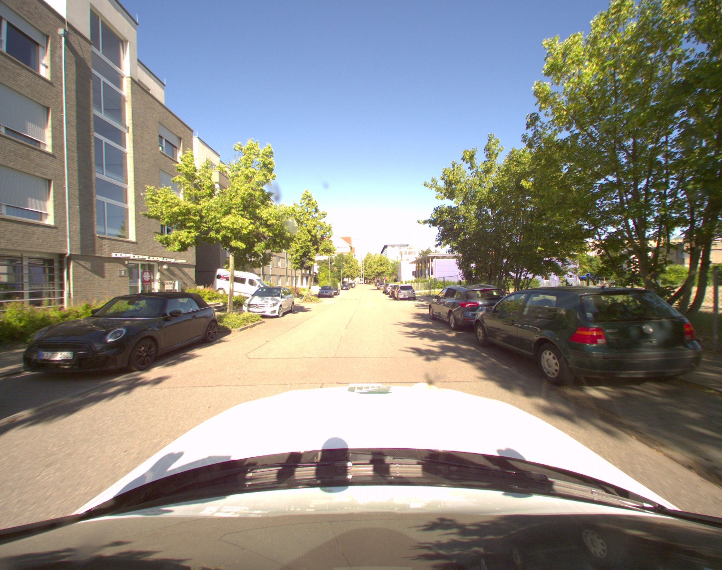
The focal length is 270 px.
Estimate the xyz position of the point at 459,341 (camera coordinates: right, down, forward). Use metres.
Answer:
(2.51, 1.54, 7.23)

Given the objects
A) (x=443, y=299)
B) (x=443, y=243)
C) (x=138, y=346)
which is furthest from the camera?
(x=443, y=243)

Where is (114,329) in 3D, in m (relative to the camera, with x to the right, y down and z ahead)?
(-4.62, 0.84, 4.95)

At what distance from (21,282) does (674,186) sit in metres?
19.8

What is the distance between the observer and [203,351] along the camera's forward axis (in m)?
6.68

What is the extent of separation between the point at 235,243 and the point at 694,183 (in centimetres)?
1137

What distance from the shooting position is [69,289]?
1161 cm

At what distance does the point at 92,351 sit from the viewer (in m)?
4.64

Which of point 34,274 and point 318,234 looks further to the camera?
point 318,234

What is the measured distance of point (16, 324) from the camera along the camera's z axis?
6.82 meters

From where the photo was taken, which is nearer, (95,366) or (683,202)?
(95,366)

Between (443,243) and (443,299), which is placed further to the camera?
(443,243)

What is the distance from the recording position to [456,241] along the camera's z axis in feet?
53.3

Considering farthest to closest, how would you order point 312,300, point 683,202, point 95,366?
point 312,300 > point 683,202 > point 95,366

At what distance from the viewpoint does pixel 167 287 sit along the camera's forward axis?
16.6 m

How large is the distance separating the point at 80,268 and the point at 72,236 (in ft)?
4.55

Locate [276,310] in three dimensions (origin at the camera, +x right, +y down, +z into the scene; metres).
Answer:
(-4.41, 1.30, 13.28)

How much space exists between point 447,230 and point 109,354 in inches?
658

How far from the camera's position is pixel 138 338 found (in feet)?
17.0

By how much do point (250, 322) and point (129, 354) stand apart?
5.83 metres

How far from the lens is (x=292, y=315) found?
14.8m

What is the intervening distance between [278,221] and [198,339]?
214 inches

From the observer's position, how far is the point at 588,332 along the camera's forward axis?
363 cm
